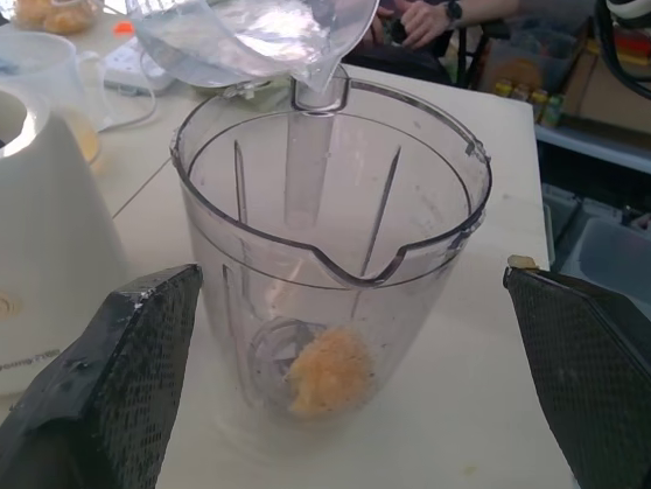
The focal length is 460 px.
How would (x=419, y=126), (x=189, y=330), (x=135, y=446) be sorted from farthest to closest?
(x=419, y=126), (x=189, y=330), (x=135, y=446)

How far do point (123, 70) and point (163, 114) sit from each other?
0.268 feet

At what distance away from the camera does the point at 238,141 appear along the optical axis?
0.223 metres

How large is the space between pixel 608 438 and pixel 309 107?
0.663 feet

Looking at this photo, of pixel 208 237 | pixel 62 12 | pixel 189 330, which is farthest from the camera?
pixel 62 12

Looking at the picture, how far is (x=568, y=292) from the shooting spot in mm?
79

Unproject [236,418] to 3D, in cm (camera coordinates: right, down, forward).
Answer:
(-5.5, 10.7, 28.0)

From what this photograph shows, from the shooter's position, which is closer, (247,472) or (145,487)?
(145,487)

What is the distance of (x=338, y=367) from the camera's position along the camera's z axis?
21.9 cm

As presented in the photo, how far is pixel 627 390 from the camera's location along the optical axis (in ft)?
0.209

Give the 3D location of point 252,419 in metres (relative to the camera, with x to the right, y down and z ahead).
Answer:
(-0.045, 0.108, 0.281)

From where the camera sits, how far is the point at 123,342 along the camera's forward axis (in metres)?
0.061

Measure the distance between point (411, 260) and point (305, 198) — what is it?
0.138 metres

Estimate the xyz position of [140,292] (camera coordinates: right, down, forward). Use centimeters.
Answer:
(-3.0, 0.8, 7.3)

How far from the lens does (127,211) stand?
40.5 centimetres

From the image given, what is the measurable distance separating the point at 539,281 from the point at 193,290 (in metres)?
0.068

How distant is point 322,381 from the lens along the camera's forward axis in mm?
227

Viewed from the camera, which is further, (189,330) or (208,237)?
(208,237)

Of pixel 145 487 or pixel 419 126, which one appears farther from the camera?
pixel 419 126

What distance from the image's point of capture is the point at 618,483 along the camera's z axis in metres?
0.065

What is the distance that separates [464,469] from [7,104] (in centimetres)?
33.7

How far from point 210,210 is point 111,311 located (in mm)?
81

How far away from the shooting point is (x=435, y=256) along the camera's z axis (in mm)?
153
